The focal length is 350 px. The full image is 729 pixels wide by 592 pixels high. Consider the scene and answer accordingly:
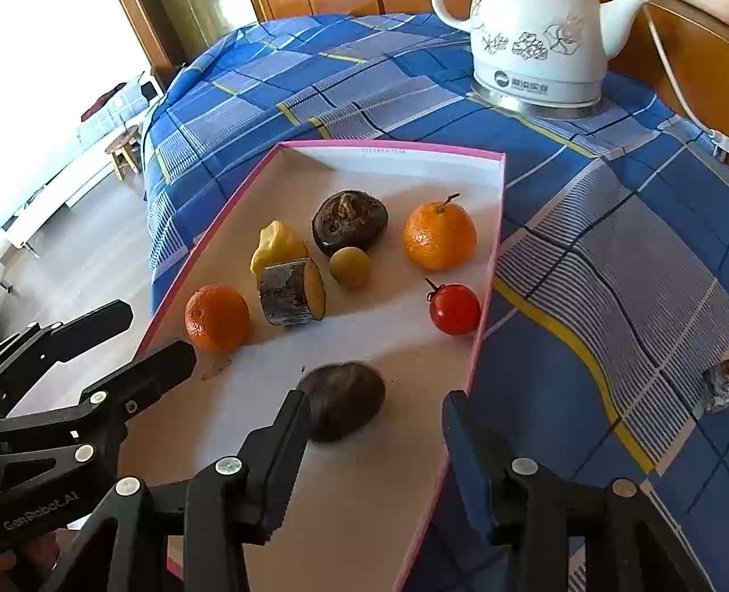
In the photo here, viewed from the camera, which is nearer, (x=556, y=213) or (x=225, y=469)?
(x=225, y=469)

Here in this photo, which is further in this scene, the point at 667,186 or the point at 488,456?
the point at 667,186

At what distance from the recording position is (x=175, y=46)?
269.0 cm

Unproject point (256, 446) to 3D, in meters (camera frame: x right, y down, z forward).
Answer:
(-0.028, 0.038, 0.081)

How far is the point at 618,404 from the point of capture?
0.470 ft

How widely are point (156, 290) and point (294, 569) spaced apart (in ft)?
0.788

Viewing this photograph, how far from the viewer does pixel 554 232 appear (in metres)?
0.199

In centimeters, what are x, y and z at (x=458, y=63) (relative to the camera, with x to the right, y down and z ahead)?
(11.7, -30.0, 36.9)

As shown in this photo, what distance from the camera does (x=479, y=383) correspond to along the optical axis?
0.538 ft

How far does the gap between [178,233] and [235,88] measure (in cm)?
38.7

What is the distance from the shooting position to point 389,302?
20.1cm

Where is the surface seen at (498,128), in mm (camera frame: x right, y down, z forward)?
(121, -154, 279)

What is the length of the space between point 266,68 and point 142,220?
1.189 metres

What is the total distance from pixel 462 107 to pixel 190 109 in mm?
465

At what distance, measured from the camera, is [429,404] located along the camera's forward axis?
0.165 m

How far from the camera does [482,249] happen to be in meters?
0.202

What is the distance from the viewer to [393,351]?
18.4cm

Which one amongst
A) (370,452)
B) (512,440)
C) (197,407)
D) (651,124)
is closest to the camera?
(512,440)

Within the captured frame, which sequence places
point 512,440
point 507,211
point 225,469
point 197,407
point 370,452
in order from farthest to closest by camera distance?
point 507,211
point 197,407
point 370,452
point 512,440
point 225,469

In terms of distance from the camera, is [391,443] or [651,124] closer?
[391,443]

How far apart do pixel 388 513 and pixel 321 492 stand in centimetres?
3.4

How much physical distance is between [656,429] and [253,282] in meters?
0.268

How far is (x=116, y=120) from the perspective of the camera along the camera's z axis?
147.8cm
